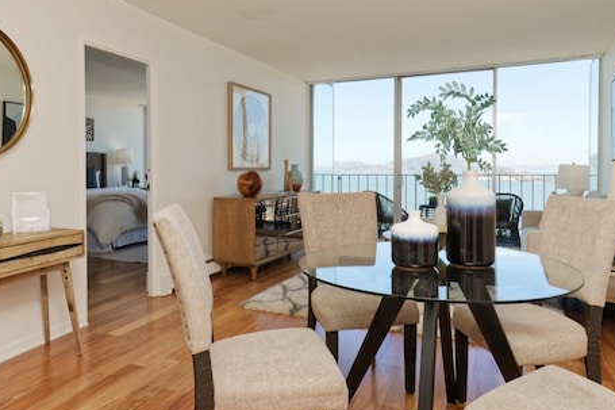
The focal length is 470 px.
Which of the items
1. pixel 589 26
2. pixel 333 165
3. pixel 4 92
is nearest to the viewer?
pixel 4 92

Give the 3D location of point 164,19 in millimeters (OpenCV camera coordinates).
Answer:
(-1186, -1530, 3876)

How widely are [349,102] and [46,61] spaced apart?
4449 millimetres

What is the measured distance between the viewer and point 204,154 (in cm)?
450

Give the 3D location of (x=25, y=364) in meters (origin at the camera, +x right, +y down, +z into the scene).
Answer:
(-1.58, 0.89, 2.57)

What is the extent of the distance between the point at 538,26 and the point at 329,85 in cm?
306

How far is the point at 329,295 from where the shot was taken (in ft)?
7.57

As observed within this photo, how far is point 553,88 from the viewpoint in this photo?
5.71 meters

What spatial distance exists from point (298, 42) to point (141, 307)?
2.87m

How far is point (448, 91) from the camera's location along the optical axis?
226 cm

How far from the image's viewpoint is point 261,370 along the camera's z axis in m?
1.48

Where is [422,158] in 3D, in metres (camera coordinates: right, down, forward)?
(1.52, -0.61, 6.34)

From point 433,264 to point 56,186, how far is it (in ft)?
7.81

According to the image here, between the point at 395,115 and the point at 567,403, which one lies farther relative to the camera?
the point at 395,115

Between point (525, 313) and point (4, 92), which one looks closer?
point (525, 313)

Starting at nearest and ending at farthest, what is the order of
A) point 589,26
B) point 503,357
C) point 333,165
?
point 503,357 < point 589,26 < point 333,165

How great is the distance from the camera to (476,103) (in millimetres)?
2129

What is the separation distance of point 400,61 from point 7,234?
4386 millimetres

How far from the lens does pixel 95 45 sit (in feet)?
10.6

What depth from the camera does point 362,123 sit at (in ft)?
21.7

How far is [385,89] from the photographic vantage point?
6.47m

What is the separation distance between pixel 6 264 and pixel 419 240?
1979mm

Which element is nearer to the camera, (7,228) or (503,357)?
(503,357)
